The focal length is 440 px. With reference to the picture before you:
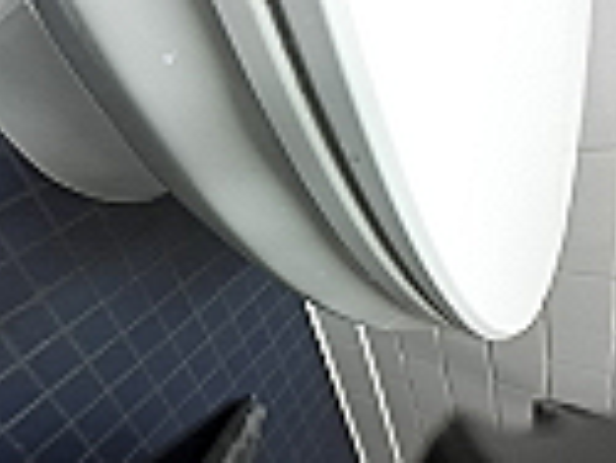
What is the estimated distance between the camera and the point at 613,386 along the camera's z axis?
0.561 metres

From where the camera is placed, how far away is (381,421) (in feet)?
2.930

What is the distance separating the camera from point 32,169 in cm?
46.6

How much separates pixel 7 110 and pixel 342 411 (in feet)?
2.682

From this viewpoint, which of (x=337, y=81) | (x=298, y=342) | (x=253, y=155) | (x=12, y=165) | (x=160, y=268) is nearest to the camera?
(x=337, y=81)

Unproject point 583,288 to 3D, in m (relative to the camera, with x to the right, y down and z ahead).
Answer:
(0.332, 0.068, 0.526)

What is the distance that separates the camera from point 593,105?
1.438ft

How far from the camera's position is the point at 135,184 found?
0.463 meters

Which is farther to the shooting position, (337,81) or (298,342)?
(298,342)

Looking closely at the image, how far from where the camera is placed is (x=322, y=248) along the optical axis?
7.76 inches

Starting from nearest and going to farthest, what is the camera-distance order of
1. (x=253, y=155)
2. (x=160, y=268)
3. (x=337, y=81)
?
(x=337, y=81), (x=253, y=155), (x=160, y=268)

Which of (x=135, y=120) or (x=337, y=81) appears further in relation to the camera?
(x=135, y=120)

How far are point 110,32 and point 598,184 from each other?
49.3 centimetres

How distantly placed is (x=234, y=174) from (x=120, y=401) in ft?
1.633

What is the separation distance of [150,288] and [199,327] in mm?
105

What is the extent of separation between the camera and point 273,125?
0.154 metres

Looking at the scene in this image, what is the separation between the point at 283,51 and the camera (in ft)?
0.418

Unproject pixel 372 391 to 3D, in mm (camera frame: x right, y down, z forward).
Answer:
(127, 319, 868)

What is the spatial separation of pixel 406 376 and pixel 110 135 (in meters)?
0.641

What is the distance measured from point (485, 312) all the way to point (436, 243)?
8.1 cm

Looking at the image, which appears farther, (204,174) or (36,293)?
(36,293)

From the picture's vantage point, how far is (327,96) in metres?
0.131

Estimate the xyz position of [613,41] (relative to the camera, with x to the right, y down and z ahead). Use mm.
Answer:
(281, -174, 408)
